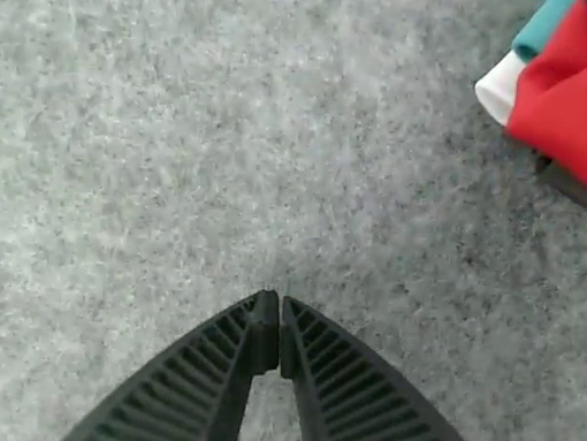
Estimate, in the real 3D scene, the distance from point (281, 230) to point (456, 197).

4.9 centimeters

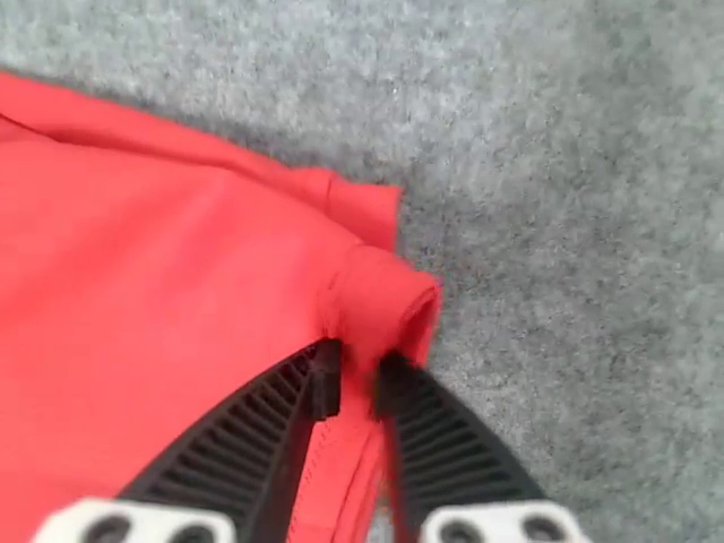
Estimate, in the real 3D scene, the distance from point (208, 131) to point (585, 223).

11.7 centimeters

